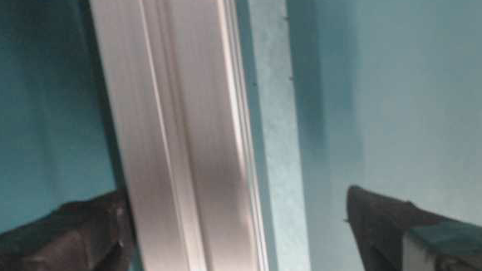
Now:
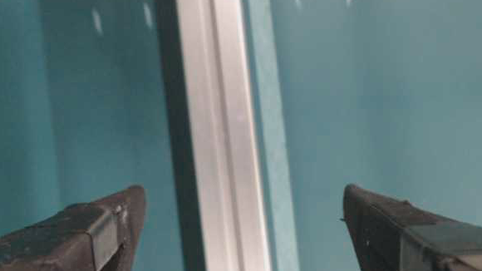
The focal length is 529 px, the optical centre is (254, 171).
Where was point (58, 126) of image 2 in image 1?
out of view
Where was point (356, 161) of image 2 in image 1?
[406, 39]
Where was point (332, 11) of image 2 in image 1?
out of view
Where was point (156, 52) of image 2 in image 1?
out of view
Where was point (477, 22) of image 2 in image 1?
out of view
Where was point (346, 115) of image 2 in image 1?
out of view
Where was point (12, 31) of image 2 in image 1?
out of view
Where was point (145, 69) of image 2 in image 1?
out of view
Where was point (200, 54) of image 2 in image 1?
out of view
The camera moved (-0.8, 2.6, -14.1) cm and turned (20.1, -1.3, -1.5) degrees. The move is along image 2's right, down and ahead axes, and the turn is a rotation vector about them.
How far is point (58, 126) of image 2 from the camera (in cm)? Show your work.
In image 1: out of view, so can't triangulate
Depth by eye ~ 32.6 cm
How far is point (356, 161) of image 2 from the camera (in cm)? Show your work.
In image 1: (406, 39)
Lens distortion: small
Without the rotation = (406, 39) rotated by (-20.1, 1.3, 1.5) degrees = (416, 231)
Disparity in y = 231 - 161 = 70 px
Pixels from centre = 231 - 171 = 60 px
Depth = (focal length * move down - pixels from centre * move ahead) / disparity = (529 * 2.6 - 60 * (-14.1)) / 70 = (1375.4 - (-846)) / 70 = 2221.4 / 70 = 31.7 cm
